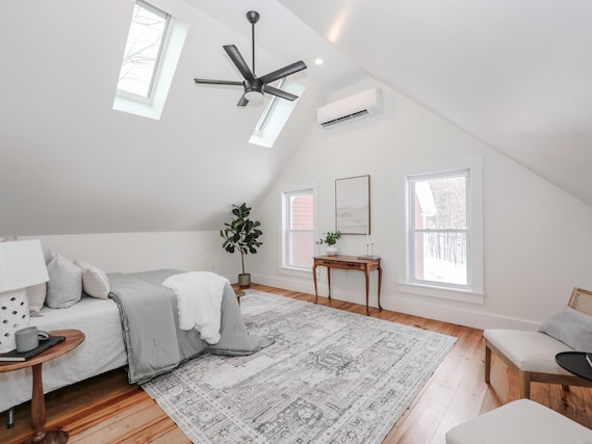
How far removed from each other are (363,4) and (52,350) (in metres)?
2.48

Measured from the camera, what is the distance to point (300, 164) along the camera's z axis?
5.13 meters

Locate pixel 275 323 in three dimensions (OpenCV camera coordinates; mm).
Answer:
(-266, 1283, 3486)

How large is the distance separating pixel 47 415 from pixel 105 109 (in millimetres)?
2784

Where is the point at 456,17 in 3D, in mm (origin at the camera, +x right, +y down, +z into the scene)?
(619, -794, 1086)

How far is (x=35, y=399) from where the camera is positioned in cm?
164

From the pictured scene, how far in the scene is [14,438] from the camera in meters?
1.65

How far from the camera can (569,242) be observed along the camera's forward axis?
2847 millimetres

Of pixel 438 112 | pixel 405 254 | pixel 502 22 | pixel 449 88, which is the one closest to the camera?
pixel 502 22

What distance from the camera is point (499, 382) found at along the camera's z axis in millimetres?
2239

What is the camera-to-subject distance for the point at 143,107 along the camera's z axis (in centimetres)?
330

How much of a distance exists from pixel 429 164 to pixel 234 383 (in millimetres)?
3328

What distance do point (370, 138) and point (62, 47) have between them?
3.65m

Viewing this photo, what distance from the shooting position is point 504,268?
10.5ft

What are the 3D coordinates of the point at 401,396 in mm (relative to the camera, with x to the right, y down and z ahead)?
(768, 1282, 2047)

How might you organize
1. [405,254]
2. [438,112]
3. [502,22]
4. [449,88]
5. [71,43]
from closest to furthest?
[502,22]
[449,88]
[71,43]
[438,112]
[405,254]

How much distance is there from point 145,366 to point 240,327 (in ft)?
2.84

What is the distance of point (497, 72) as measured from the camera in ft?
4.42

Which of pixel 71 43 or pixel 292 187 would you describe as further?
pixel 292 187

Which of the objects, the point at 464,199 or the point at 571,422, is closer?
the point at 571,422

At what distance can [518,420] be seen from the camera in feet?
3.89

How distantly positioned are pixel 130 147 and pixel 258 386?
10.2 feet

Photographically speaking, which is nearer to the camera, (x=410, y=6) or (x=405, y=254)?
(x=410, y=6)
